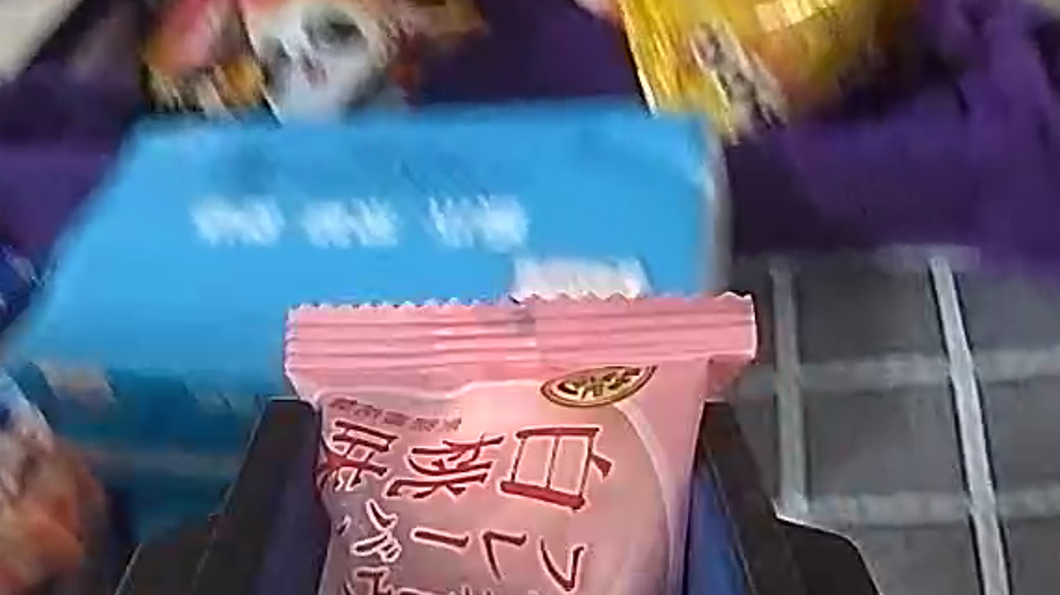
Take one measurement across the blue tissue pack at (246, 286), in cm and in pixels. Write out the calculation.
True size ≈ 15.8 cm
Opposite edges: (22, 387), (646, 109)
Size in the image = sqrt((646 - 22)^2 + (387 - 109)^2) = 683 px
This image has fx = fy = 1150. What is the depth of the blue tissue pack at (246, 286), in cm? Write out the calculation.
Depth = focal length * true size / size in the image = 1150 * 15.8 / 683 = 26.6 cm
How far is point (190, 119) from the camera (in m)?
0.375
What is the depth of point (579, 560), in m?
0.102
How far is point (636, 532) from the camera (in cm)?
10.3
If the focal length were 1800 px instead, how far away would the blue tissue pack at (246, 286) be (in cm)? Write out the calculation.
Depth = focal length * true size / size in the image = 1800 * 15.8 / 683 = 41.6 cm
